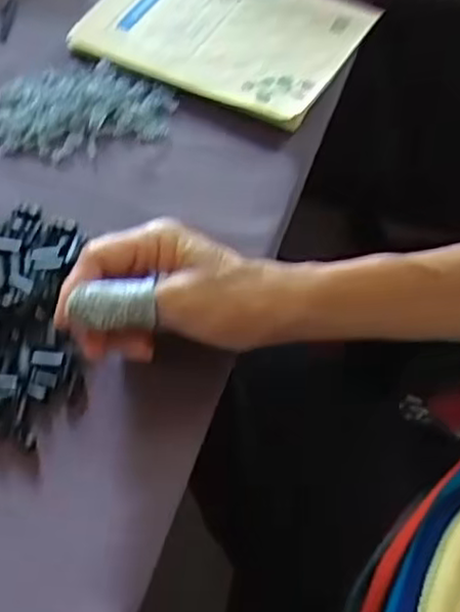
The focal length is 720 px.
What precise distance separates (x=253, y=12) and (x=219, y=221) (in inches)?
8.10

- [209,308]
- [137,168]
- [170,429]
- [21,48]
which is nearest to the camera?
[209,308]

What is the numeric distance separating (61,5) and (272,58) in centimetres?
22.5

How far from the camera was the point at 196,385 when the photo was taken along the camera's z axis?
41.4 centimetres

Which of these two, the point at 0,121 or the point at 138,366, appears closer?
the point at 138,366

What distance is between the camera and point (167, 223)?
38.2cm

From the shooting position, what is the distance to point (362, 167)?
0.756 metres

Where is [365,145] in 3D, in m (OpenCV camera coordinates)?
(0.135, -0.160, 0.718)

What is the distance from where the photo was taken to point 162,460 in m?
0.399

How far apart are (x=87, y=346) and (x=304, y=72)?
0.287 meters

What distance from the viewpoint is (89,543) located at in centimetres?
37.3

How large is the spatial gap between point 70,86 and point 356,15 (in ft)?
0.768

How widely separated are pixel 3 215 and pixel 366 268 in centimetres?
24.9

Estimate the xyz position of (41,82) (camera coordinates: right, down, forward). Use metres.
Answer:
(-0.145, -0.172, 0.550)

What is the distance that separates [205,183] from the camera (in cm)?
49.3

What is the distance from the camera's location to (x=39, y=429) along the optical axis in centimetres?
40.1

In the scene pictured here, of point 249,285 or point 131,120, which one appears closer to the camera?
point 249,285

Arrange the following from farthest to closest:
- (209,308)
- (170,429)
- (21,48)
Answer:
(21,48) → (170,429) → (209,308)

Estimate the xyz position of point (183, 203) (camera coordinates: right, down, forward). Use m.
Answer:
(-0.031, -0.070, 0.487)

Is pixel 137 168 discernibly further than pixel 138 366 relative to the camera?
Yes

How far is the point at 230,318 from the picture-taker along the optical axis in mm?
373

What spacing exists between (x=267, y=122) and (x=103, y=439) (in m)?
0.251

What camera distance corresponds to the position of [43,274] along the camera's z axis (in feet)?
1.482
